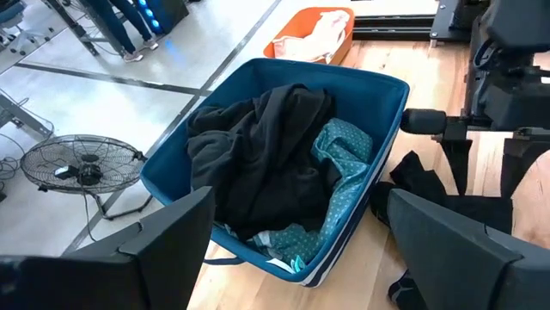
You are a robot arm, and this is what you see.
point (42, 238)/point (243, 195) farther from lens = Point (42, 238).
